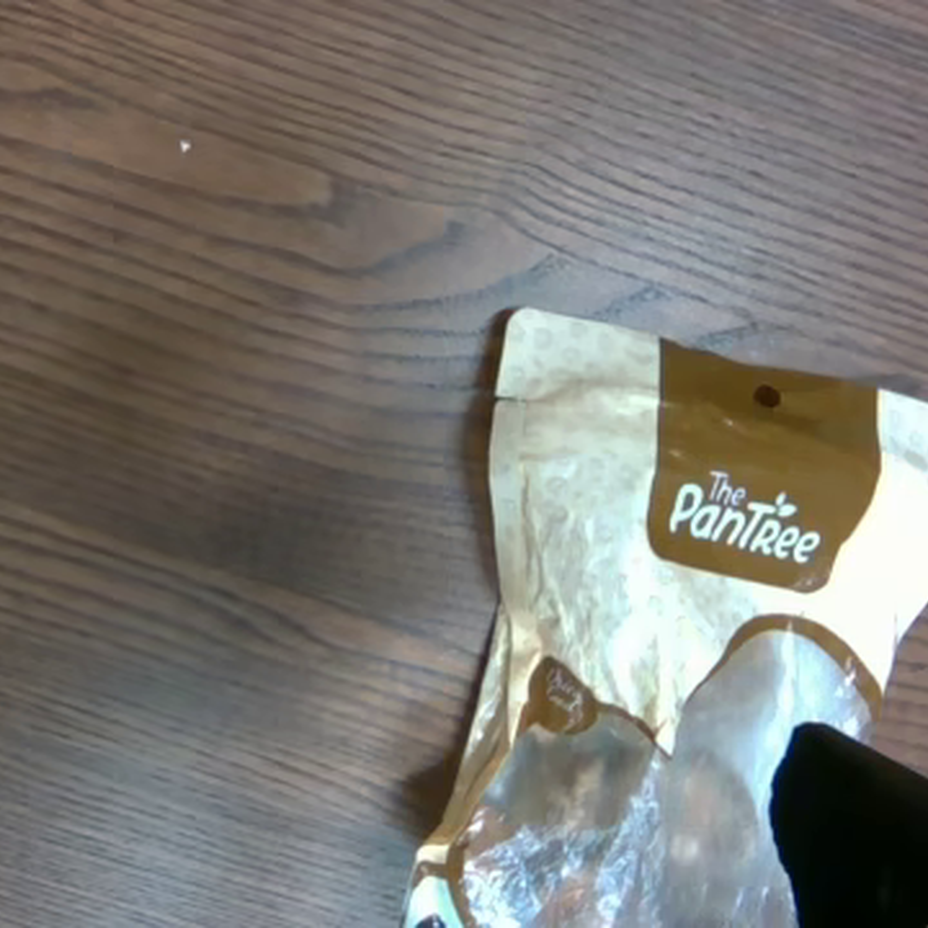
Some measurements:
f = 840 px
Along the line the hand is pointing, how far ahead of the fingertips does the brown snack pouch near x=735, y=501 lie? A rough figure will do. Tell me briefly.
13 cm more.
Please report the left/right offset of the brown snack pouch near x=735, y=501 from the gripper. A rough figure will do. Tell me briefly.
Estimate: 10 cm to the right.
